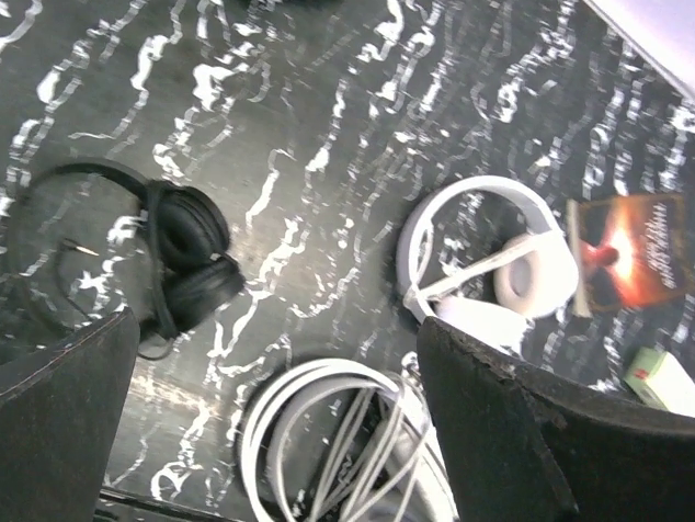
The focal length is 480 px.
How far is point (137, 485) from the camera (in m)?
0.410
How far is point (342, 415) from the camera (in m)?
0.481
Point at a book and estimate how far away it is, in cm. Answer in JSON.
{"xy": [626, 230], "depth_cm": 60.9}
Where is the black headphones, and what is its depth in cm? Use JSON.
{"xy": [188, 226], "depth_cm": 35.1}
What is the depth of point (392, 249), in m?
0.495
